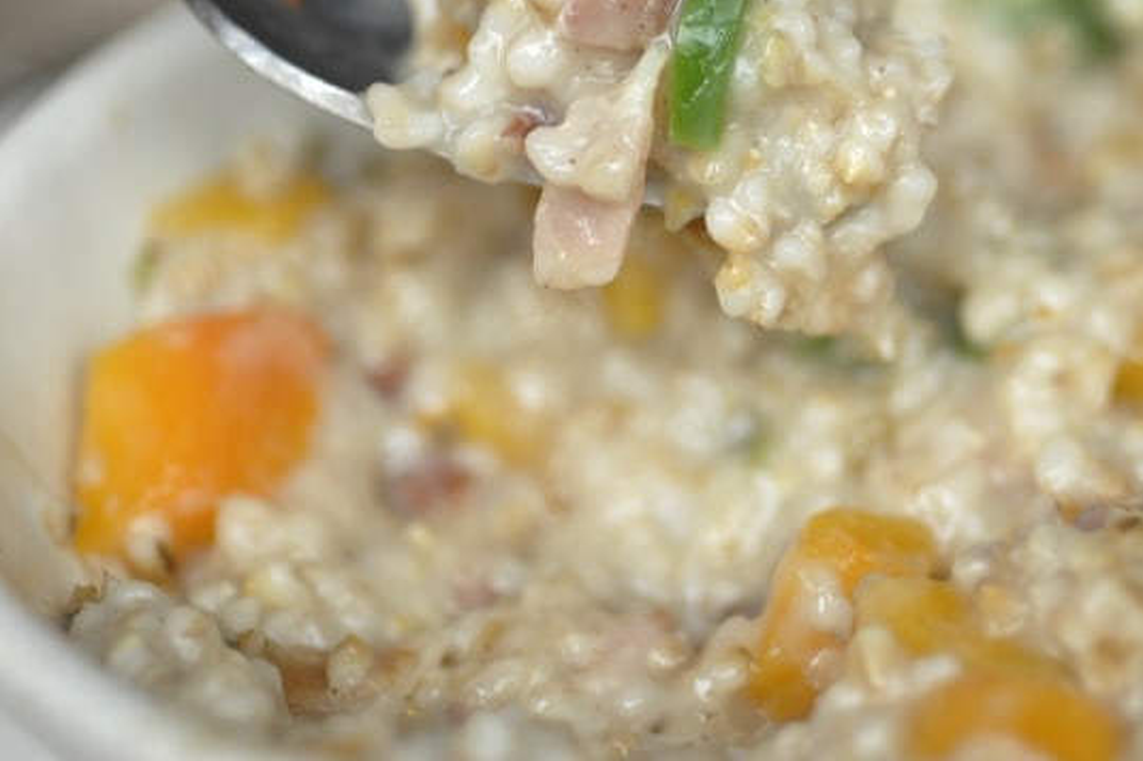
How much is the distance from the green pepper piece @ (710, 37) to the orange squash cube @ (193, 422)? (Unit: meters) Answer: 0.045 meters
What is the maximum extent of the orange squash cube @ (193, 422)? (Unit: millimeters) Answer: 21 millimeters
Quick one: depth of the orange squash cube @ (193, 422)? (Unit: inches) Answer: 7.9 inches
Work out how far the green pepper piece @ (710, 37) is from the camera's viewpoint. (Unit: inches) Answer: 7.2 inches
